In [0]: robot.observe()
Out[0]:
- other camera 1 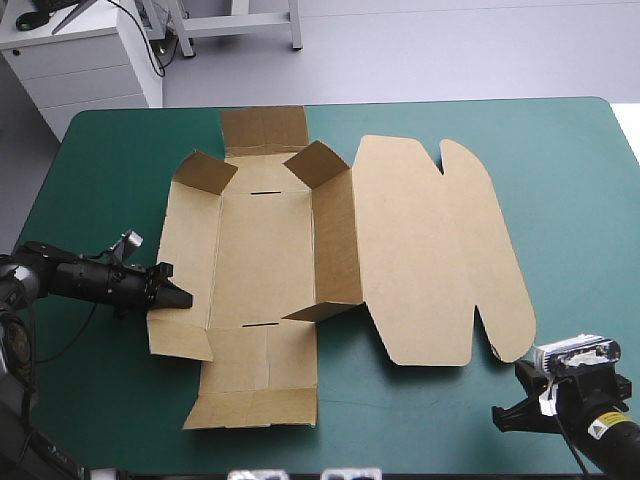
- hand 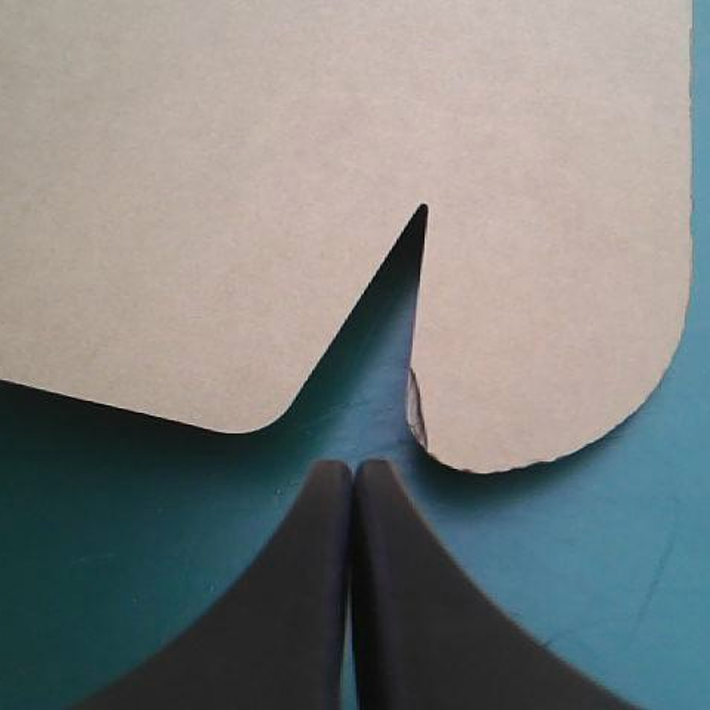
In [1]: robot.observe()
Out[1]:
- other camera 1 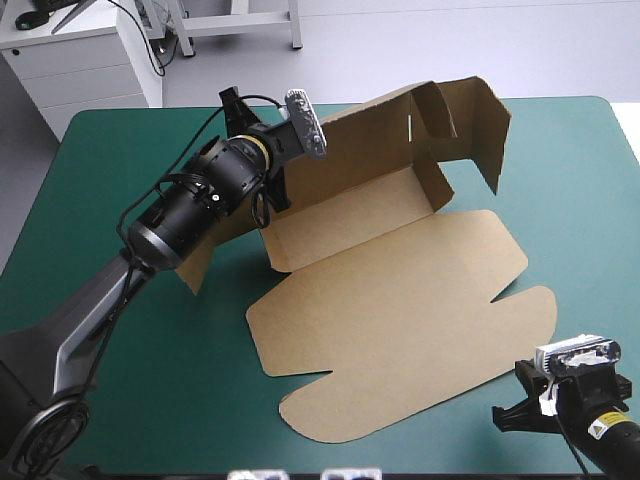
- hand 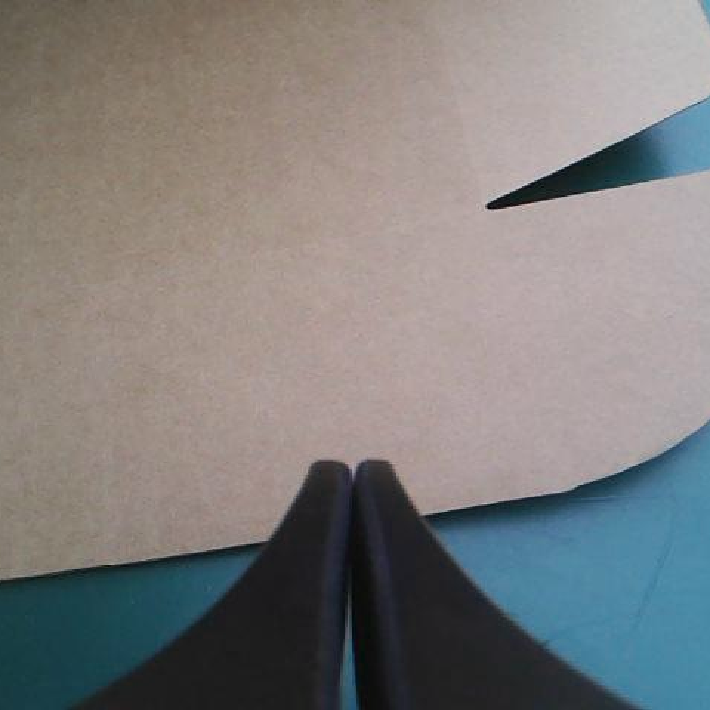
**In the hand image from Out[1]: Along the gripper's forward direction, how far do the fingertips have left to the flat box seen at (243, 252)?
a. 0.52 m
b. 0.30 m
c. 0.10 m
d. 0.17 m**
d. 0.17 m

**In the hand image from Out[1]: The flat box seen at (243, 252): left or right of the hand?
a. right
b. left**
b. left

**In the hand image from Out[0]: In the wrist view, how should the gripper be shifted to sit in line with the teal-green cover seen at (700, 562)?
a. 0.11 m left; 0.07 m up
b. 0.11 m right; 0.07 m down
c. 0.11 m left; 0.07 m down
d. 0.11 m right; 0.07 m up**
b. 0.11 m right; 0.07 m down

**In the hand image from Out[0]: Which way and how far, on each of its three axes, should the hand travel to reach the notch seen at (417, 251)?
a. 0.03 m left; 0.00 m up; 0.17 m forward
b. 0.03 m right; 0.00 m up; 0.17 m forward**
b. 0.03 m right; 0.00 m up; 0.17 m forward

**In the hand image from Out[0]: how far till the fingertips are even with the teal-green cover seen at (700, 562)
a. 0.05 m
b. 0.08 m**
b. 0.08 m

